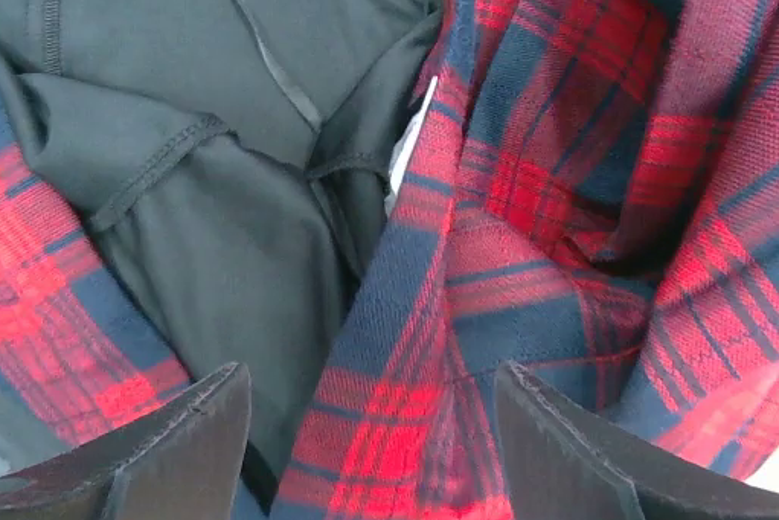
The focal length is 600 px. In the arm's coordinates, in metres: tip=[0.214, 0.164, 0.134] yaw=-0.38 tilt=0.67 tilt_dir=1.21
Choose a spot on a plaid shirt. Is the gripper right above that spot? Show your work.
Plaid shirt: at (642, 278)
Spot straight below the gripper: (373, 355)
Error right in the image ≈ 0.100 m
Error up in the image ≈ 0.011 m
Image right, in the arm's axes = (cos(yaw), sin(yaw)) = (cos(-0.38), sin(-0.38)) = (0.929, -0.371)
Image up, in the arm's axes = (-sin(yaw), cos(yaw)) = (0.371, 0.929)
Move = error right · image right + error up · image up = 0.100 · (0.929, -0.371) + 0.011 · (0.371, 0.929) = (0.097, -0.027) m
Target = tip + move = (0.214, 0.164) + (0.097, -0.027) = (0.311, 0.137) m
Length of the move = √(0.097² + (-0.027)²) = 0.101 m
Lined up (within 0.02 m)? 0.101 ≥ 0.02, so no
